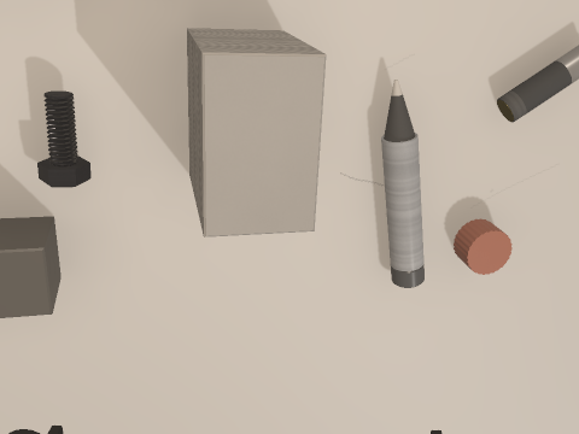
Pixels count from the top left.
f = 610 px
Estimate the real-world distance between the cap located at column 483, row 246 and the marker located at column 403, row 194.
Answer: I get 6.0 centimeters.
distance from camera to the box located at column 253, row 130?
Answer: Its depth is about 21.5 centimeters.
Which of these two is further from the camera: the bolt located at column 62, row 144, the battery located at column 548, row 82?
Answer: The battery is further.
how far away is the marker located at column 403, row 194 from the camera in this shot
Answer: 30.1 centimeters from the camera.
